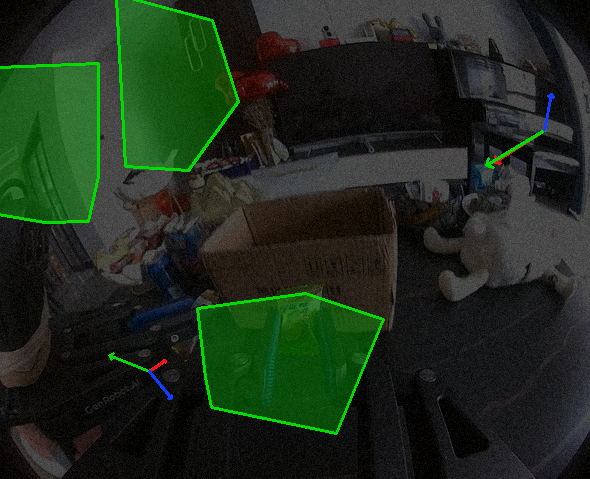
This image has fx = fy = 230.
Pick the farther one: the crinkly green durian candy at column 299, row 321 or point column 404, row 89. point column 404, row 89
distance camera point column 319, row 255 0.226 metres
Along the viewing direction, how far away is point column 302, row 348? 0.117 metres
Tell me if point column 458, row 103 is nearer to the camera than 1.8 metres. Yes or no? yes
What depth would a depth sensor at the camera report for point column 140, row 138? 1.965 metres
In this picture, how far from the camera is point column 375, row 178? 1.298 metres
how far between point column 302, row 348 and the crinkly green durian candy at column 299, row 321 0.015 metres
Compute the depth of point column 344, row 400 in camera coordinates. 0.064 metres
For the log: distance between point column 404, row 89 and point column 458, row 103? 0.393 metres
